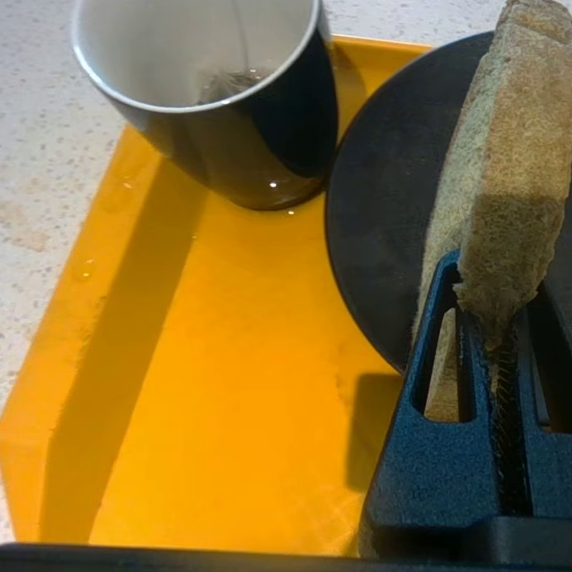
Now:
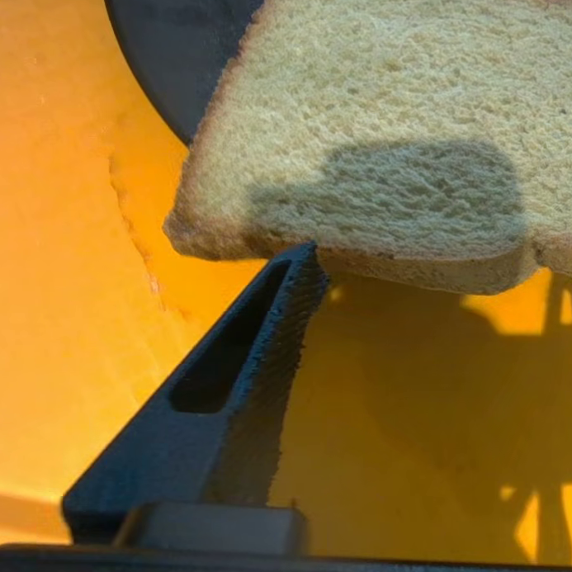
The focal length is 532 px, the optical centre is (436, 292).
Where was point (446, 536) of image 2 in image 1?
out of view
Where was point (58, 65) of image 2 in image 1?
[298, 314]
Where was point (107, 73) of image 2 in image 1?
[329, 315]
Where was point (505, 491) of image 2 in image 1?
out of view
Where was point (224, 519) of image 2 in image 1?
on the gripper
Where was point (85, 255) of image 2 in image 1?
[326, 451]
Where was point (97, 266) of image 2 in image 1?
[335, 459]
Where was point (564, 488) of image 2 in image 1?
out of view
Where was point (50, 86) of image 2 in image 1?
[294, 330]
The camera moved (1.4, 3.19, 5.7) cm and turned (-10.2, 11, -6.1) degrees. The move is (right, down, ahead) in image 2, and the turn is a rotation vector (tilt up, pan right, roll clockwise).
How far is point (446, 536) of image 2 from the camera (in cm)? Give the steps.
Same point in image 1: out of view, so can't triangulate
Depth ≈ 17.4 cm
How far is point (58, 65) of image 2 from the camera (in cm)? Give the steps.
Same point in image 1: (298, 314)
Lens distortion: too large to triangulate
Depth ≈ 16.8 cm
